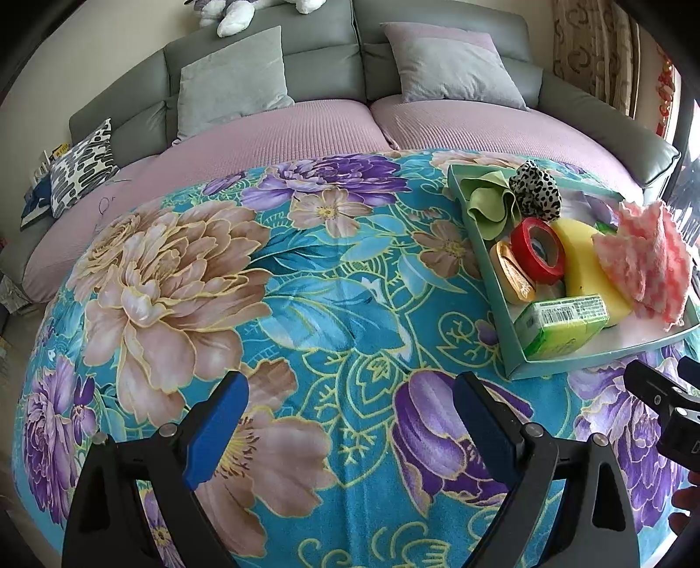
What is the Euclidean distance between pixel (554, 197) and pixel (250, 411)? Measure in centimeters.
It's about 27.0cm.
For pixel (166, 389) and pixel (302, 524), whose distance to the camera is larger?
Pixel (166, 389) is more distant.
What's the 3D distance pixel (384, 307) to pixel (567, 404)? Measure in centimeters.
Around 14.9cm.
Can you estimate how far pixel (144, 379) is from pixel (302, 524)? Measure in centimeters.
Just about 16.6cm.
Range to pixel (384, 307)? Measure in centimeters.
I'd estimate 18.4cm.
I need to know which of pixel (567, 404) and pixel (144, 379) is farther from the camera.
Probably pixel (144, 379).
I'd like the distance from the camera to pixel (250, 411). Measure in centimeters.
Approximately 15.0cm.
